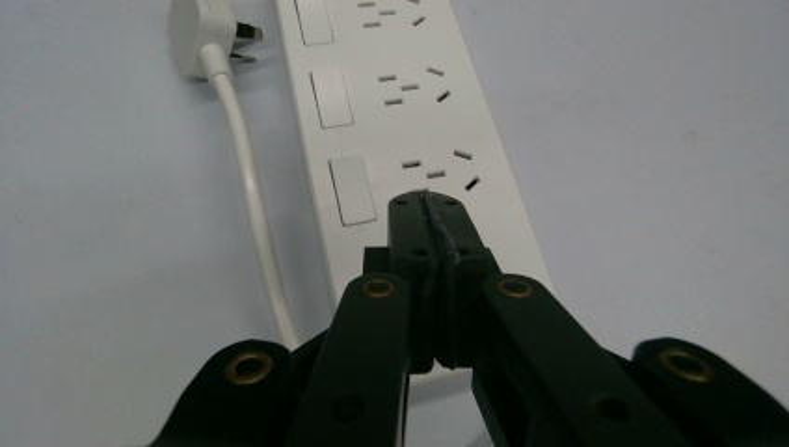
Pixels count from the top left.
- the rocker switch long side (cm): 2.9
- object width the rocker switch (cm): 1.3
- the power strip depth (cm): 17.4
